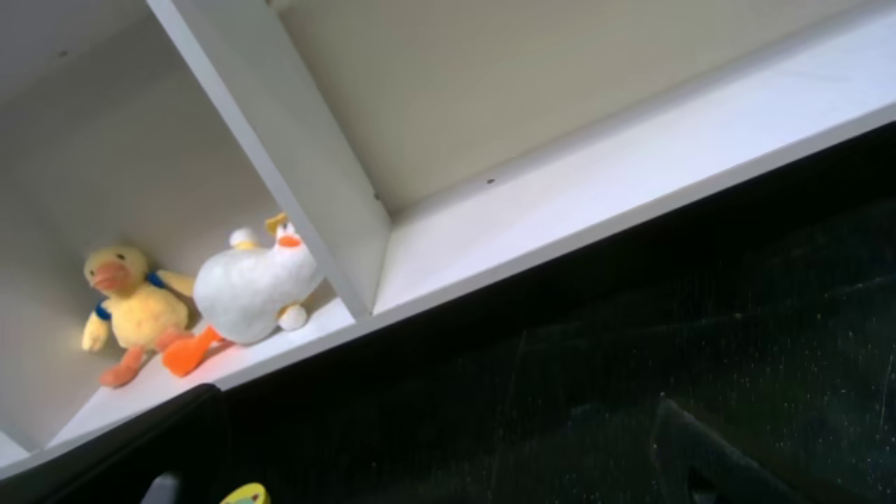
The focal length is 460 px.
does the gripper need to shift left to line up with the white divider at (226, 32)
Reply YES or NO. YES.
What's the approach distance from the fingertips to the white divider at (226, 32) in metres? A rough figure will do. 0.26
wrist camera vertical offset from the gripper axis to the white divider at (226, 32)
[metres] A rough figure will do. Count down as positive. -0.06
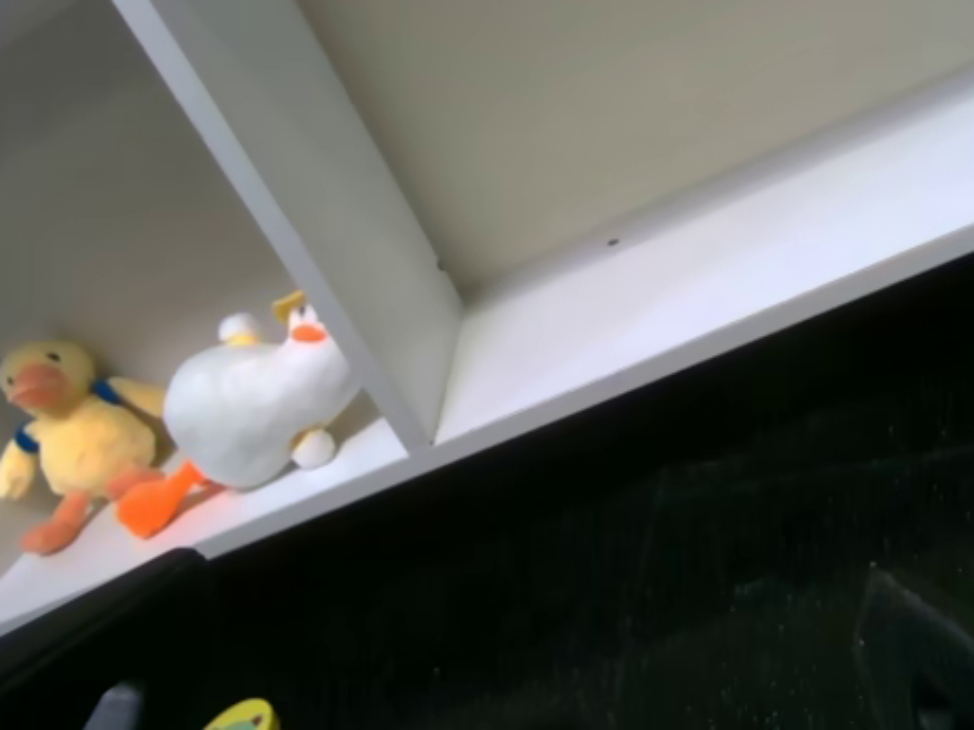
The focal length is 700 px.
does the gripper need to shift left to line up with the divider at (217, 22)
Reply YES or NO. YES.
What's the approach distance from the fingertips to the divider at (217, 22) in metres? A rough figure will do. 0.26
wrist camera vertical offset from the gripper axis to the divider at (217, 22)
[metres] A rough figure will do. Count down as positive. -0.06
